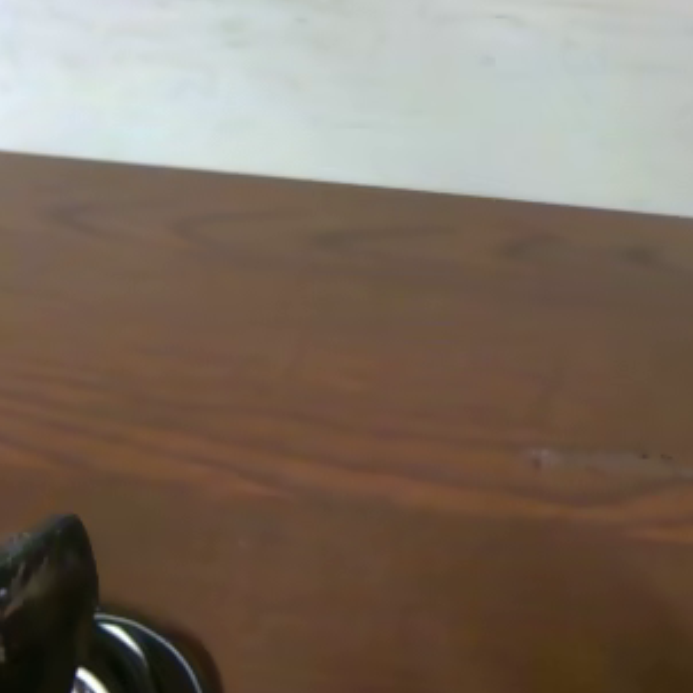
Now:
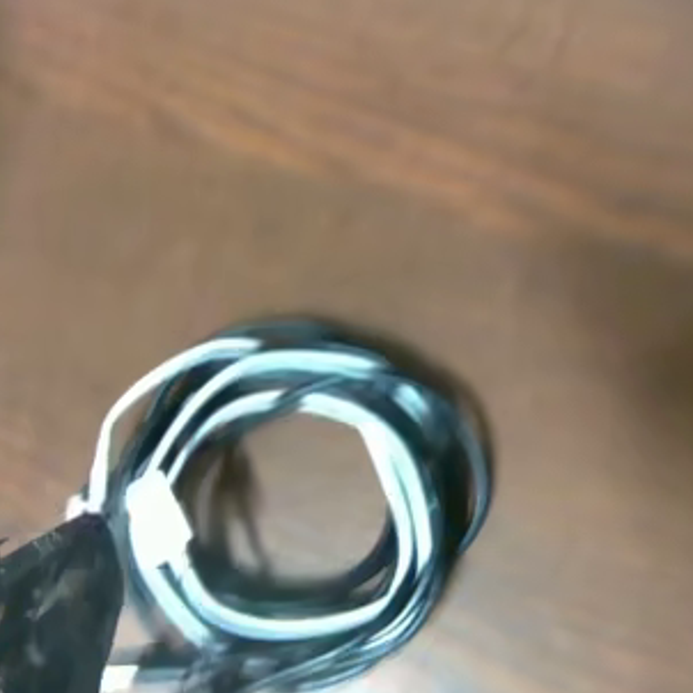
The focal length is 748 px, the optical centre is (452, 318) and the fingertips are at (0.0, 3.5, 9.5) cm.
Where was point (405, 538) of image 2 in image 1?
out of view
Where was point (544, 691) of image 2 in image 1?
out of view
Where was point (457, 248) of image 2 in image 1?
[187, 518]
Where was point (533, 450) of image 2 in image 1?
[264, 691]
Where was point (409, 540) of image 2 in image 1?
out of view
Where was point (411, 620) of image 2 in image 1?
out of view
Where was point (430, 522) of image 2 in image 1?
out of view
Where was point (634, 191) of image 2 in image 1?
[365, 458]
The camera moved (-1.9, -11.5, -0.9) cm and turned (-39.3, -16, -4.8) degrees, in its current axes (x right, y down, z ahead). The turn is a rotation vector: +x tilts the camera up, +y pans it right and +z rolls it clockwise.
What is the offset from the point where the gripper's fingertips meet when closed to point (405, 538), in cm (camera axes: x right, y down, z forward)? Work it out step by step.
Same point in image 1: out of view, so can't triangulate
Depth ~ 27.0 cm
Right of the camera = (x - centre x) * depth / focal length = (405 - 452) * 27.0 / 748 = -1.7 cm
Down from the camera = (y - centre y) * depth / focal length = (538 - 318) * 27.0 / 748 = 7.9 cm
Offset = (right, down, depth) - fingertips = (-1.7, 7.9, 27.0) - (0.0, 3.5, 9.5) = (-1.7, 4.4, 17.5) cm
Would closing now pinch that exact spot? no
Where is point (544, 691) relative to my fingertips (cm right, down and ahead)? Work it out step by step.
Same point in image 1: out of view, so can't triangulate
Depth ~ 26.0 cm
Right of the camera ~ 3.3 cm
Down from the camera ~ 13.1 cm
Offset = (right, down, depth) - fingertips = (3.3, 13.1, 26.0) - (0.0, 3.5, 9.5) = (3.3, 9.6, 16.5) cm
Would closing now pinch that exact spot? no
